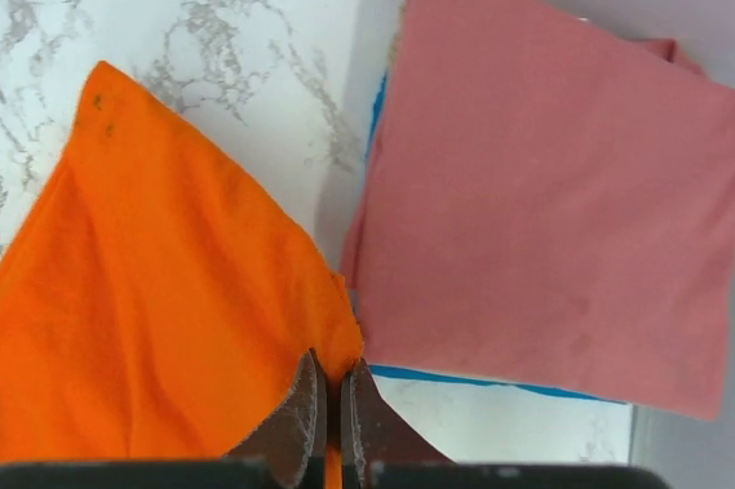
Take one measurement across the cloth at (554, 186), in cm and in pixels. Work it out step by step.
Physical size: about 20.9 cm
Endpoints: (522, 383), (582, 22)
Apparent size = sqrt((582 - 522)^2 + (383 - 22)^2) = 366 px
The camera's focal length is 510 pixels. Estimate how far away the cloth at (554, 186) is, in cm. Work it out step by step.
Distance = focal length * physical size / apparent size = 510 * 20.9 / 366 = 29.1 cm
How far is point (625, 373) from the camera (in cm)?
29.7
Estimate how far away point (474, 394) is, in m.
0.347
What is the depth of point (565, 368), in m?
0.283
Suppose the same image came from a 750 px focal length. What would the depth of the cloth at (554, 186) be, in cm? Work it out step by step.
Distance = focal length * physical size / apparent size = 750 * 20.9 / 366 = 42.8 cm
